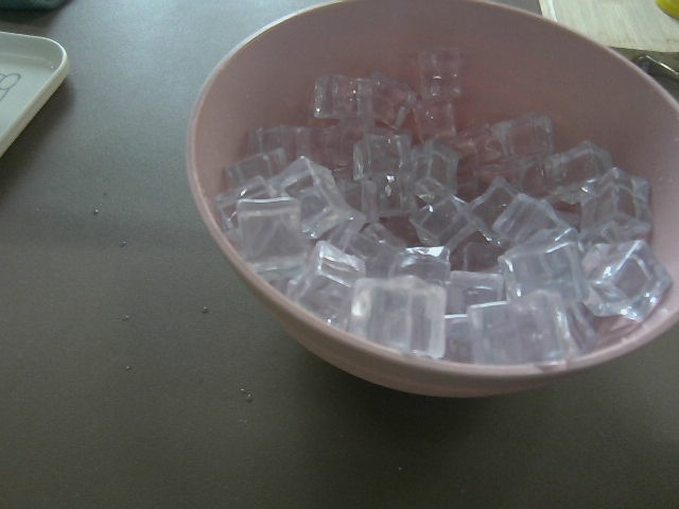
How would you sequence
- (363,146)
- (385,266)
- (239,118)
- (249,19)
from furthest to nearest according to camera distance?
(249,19)
(363,146)
(239,118)
(385,266)

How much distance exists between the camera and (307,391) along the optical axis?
0.228m

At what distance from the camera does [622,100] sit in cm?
22.4

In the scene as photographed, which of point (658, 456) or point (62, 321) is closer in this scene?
point (658, 456)

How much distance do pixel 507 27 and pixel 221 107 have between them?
0.149m

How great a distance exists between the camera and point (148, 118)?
1.080 feet

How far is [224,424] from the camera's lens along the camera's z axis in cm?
21.9

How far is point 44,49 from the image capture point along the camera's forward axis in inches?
13.89

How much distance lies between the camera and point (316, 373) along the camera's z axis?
23.4 centimetres

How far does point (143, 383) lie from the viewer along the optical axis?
0.228m

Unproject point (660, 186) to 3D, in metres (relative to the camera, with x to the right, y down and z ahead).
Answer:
(0.132, -0.029, 0.203)

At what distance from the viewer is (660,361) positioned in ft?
0.803

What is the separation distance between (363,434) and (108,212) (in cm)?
18.8

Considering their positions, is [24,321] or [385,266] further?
[24,321]

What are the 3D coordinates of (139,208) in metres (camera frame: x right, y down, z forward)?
(-0.116, -0.028, 0.286)

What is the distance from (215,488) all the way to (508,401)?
0.135 meters

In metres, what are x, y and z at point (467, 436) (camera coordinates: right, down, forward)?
(0.057, 0.080, 0.220)

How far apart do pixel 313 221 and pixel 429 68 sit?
0.122 metres

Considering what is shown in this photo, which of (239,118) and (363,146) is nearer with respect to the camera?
(239,118)

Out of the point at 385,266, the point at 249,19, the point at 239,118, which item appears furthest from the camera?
the point at 249,19

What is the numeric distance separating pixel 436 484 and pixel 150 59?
34.1cm

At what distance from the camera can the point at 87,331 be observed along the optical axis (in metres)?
0.241

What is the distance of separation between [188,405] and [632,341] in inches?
7.01
